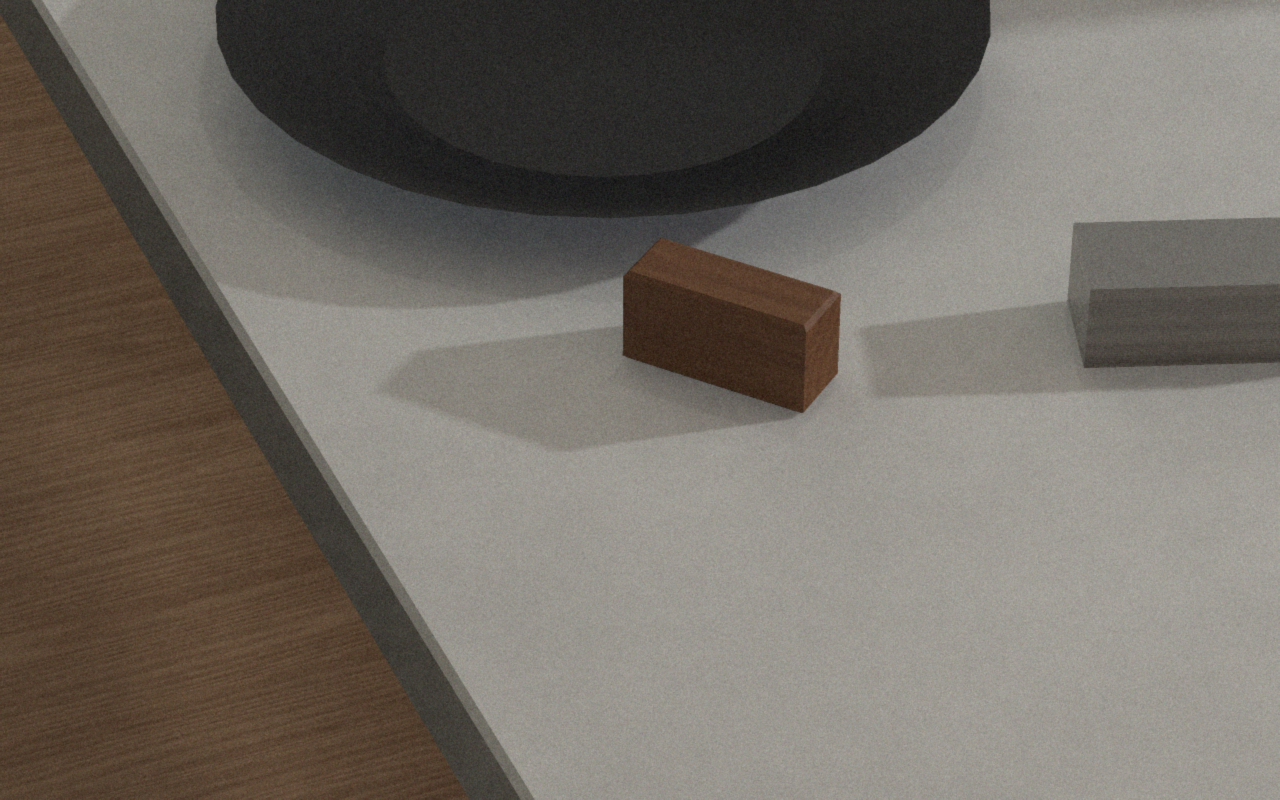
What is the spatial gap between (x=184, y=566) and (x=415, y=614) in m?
1.282

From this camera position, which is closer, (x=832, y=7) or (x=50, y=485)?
(x=832, y=7)

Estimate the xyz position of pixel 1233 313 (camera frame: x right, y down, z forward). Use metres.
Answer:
(0.147, -0.021, 1.031)

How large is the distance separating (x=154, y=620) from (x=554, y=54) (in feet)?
3.558

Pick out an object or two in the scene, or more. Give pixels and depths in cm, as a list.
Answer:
- block (731, 324): 101.6 cm

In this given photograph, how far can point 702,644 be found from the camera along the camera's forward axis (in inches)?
37.39

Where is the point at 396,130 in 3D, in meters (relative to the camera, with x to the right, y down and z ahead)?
(-0.065, -0.072, 1.111)

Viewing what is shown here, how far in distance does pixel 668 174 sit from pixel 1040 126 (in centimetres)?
10.7

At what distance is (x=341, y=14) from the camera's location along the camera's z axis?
1.157 meters

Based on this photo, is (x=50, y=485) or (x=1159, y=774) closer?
(x=1159, y=774)

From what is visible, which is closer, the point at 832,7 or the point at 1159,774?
the point at 1159,774

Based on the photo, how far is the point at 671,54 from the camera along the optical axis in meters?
1.151

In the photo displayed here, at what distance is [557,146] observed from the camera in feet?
3.649

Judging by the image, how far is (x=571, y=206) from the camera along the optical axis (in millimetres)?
1062

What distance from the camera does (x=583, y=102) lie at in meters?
1.130

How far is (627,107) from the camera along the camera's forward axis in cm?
112.8

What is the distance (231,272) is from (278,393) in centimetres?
5.4

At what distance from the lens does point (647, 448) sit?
1010 mm
